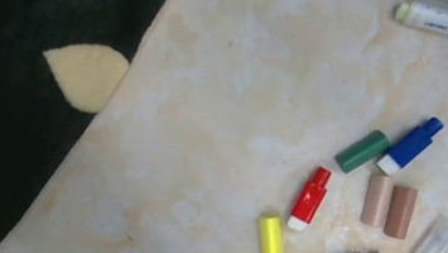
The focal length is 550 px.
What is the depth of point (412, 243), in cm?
32.4
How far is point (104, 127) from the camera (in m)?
0.356
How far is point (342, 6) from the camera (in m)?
0.325
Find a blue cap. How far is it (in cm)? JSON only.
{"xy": [414, 142], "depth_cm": 31.1}
